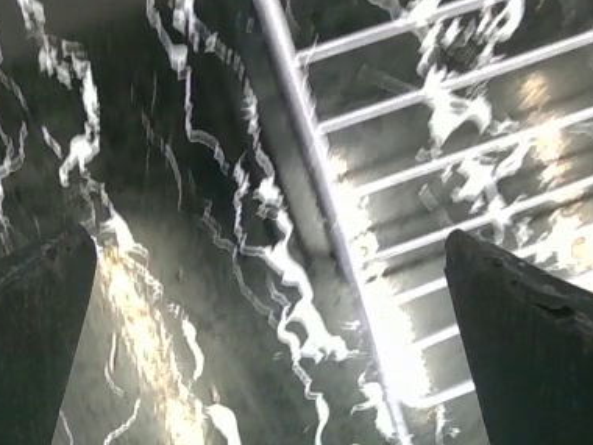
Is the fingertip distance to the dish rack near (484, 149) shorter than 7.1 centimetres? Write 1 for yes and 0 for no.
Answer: 0
